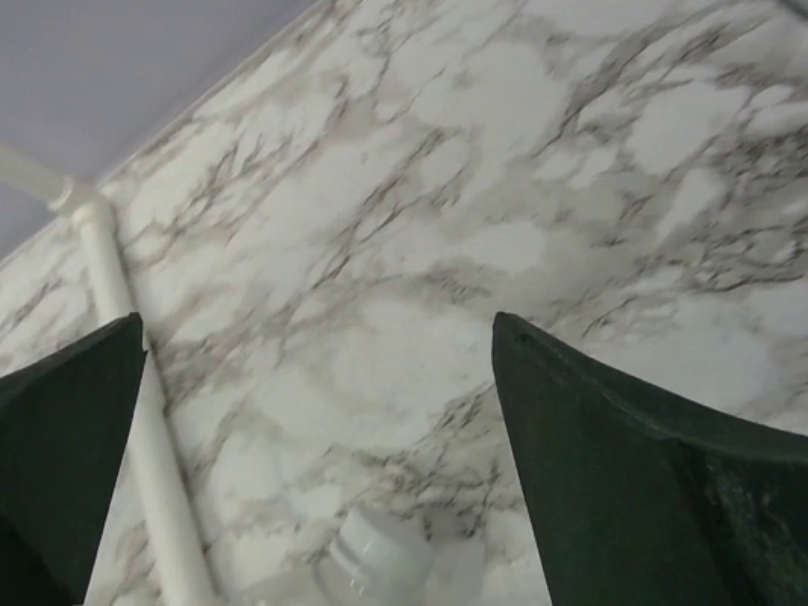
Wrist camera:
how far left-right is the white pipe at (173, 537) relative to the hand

My estimate is 8.7 centimeters to the left.

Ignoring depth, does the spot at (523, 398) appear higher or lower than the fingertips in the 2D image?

In the 2D image, the spot at (523, 398) appears lower than the fingertips.

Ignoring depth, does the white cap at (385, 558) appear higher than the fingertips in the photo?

No.

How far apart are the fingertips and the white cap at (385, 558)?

Approximately 12.9 centimeters.

